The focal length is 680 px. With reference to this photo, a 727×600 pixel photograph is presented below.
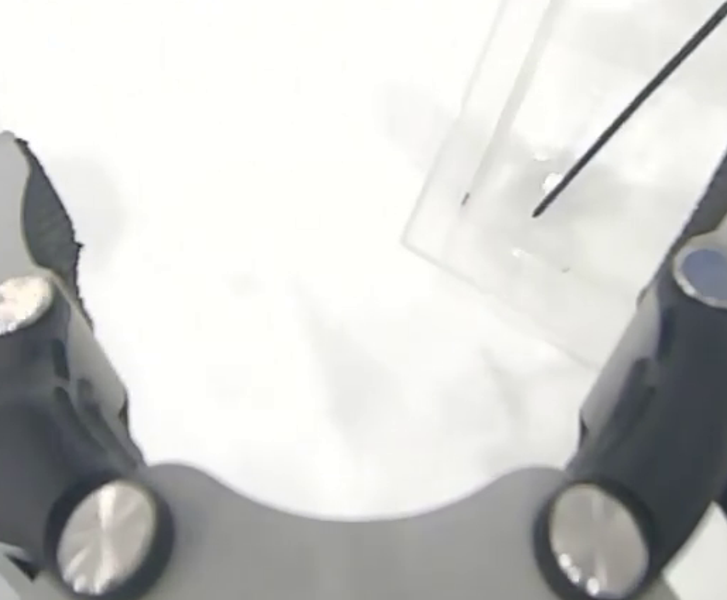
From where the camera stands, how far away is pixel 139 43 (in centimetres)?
25.1

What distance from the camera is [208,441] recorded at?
284 mm

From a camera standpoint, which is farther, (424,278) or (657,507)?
(424,278)

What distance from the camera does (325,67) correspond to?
216mm

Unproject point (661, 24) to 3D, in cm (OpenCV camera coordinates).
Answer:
(8.7, -7.8, 16.5)

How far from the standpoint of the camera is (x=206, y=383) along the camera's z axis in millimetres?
278

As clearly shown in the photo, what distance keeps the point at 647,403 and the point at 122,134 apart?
25.1 centimetres

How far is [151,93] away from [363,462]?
0.540ft

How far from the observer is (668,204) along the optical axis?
0.593ft

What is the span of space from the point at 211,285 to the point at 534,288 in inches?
5.04

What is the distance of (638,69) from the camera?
0.172m

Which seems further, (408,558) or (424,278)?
(424,278)

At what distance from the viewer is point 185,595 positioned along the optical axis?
0.209 feet

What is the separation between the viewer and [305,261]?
242 mm

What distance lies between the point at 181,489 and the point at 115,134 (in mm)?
237

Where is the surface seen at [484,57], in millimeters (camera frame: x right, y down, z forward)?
(41, -78, 190)

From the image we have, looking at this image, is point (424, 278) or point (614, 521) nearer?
point (614, 521)
